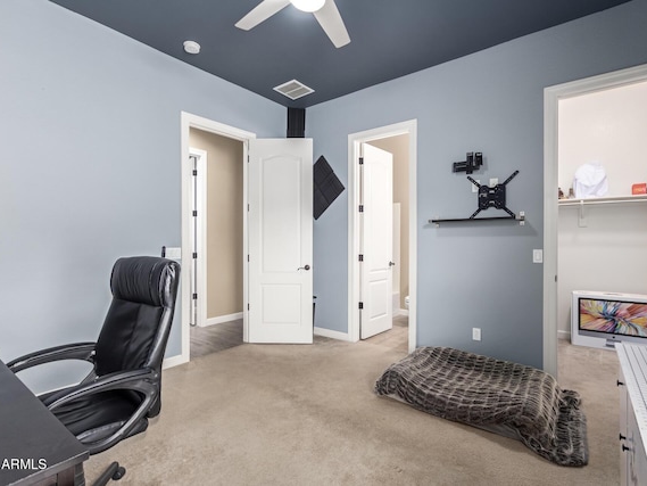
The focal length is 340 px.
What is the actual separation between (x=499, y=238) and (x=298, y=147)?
2350 mm

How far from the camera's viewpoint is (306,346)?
3809 mm

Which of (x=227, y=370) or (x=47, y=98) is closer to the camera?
(x=47, y=98)

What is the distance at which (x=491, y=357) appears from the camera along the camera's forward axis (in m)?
2.94

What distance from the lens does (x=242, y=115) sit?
153 inches

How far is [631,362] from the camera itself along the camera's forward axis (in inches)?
41.1

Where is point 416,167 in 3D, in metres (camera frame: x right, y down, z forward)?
(0.95, -0.76, 3.47)

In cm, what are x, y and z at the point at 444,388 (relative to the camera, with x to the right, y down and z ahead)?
(85, 102, 238)

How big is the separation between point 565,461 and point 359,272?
253 cm

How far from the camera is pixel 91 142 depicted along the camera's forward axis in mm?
2739

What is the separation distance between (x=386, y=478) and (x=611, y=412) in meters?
1.75

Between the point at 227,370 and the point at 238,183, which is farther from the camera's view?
the point at 238,183

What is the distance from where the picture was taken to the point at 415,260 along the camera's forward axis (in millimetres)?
3461

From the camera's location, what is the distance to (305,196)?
13.0 ft

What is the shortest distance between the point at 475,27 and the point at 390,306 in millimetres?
3151

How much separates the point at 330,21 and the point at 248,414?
2647 mm

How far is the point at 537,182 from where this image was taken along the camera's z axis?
2.79 m

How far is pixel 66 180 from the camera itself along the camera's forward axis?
103 inches

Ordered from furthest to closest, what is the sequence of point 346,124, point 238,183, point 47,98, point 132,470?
point 238,183
point 346,124
point 47,98
point 132,470

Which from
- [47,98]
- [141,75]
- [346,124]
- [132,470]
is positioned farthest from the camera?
[346,124]

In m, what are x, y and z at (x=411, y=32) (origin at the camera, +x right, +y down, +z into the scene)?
(0.72, -1.73, 2.81)

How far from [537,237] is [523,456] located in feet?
5.47
